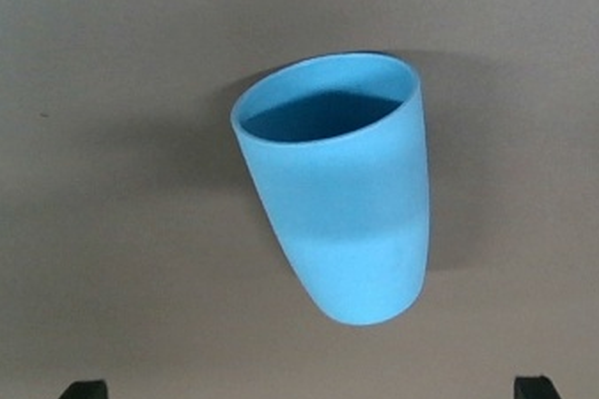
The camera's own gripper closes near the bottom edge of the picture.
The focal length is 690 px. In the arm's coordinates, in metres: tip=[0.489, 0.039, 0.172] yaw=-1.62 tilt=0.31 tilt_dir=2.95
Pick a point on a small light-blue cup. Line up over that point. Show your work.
Small light-blue cup: at (321, 164)
Where the gripper would land: (340, 180)
Error right in the image ~ -0.007 m
Error up in the image ~ 0.008 m
Image right, in the arm's axes = (cos(yaw), sin(yaw)) = (cos(-1.62), sin(-1.62)) = (-0.049, -0.999)
Image up, in the arm's axes = (-sin(yaw), cos(yaw)) = (0.999, -0.049)
Move = error right * image right + error up * image up = -0.007 * (-0.049, -0.999) + 0.008 * (0.999, -0.049) = (0.008, 0.007) m
Goal = tip + move = (0.489, 0.039) + (0.008, 0.007) = (0.497, 0.046) m
Distance to move = sqrt(0.008**2 + 0.007**2) = 0.011 m
Lined up before moving (within 0.02 m)? 0.011 < 0.02, so yes
